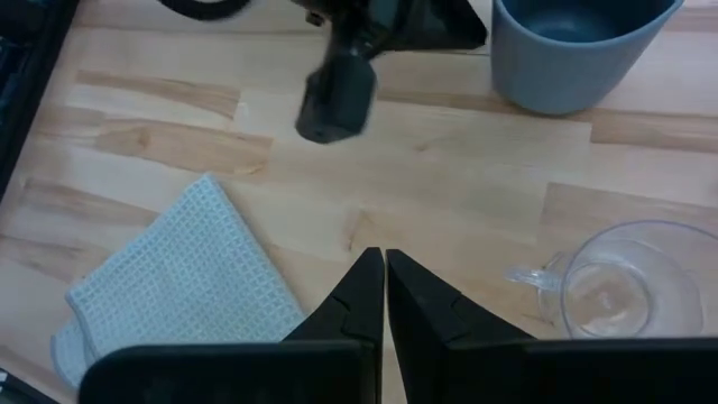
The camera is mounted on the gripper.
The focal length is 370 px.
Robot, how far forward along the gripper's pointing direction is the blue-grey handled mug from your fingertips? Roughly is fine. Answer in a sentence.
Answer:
Measured along the approach axis, the fingertips are short of the blue-grey handled mug by 91 millimetres.
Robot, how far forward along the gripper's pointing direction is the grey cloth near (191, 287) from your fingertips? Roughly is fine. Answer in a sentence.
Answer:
Measured along the approach axis, the fingertips are short of the grey cloth near (191, 287) by 151 millimetres.
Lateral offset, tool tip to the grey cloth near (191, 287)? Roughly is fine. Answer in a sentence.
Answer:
The arm's lateral step to align the jaws with the grey cloth near (191, 287) is 143 millimetres left.
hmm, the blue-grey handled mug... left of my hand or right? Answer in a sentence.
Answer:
For alignment with the blue-grey handled mug, the direction of travel is right.
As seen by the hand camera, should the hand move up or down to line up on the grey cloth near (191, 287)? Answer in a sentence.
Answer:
Judging by the wrist camera, the tool tip reaches alignment with the grey cloth near (191, 287) by moving down.
